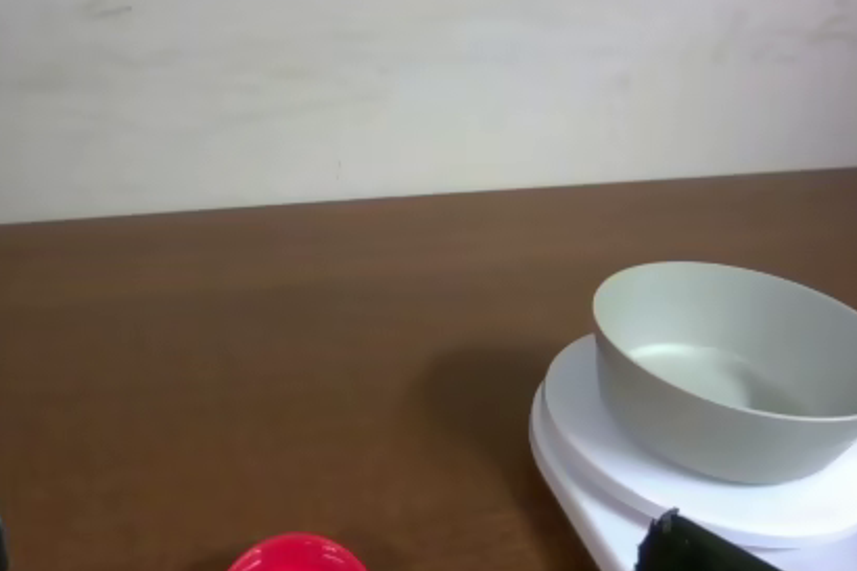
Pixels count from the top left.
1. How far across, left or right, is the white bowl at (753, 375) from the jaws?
It's 20.3 cm to the right.
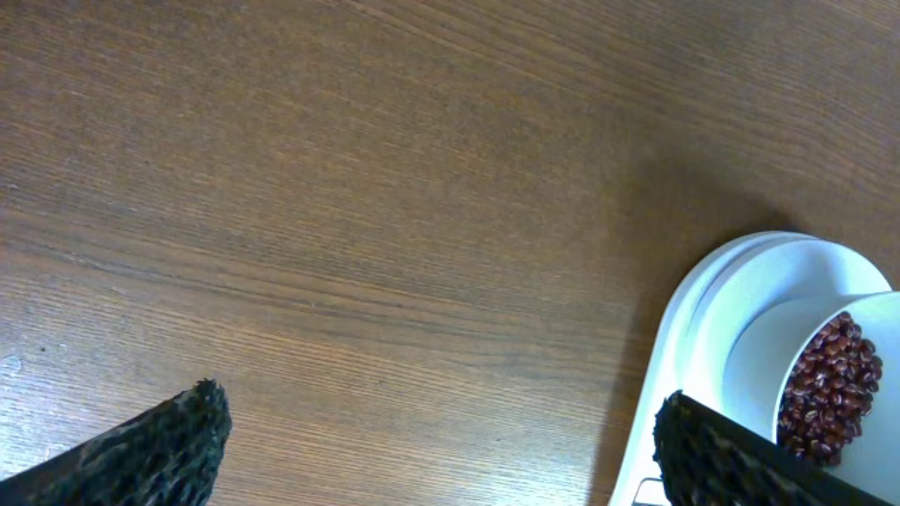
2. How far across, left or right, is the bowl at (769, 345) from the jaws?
It's 16.3 cm to the right.
